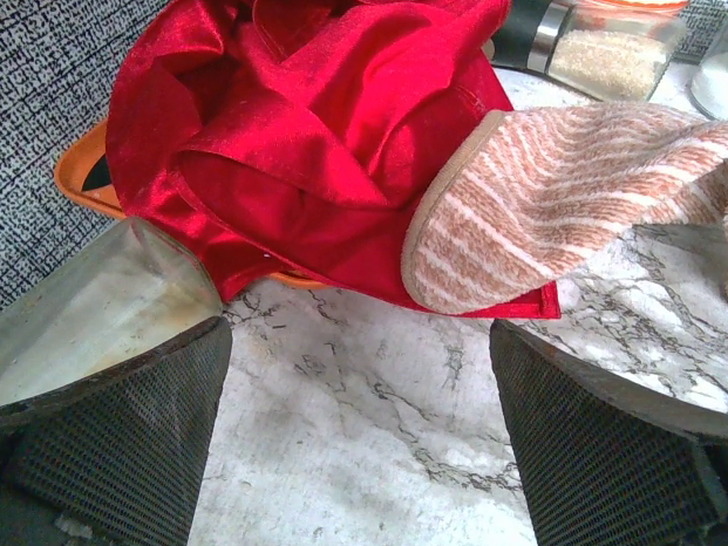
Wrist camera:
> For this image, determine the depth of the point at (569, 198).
20.9 centimeters
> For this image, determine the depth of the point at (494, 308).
24.4 centimeters
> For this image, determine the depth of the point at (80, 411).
7.3 centimeters
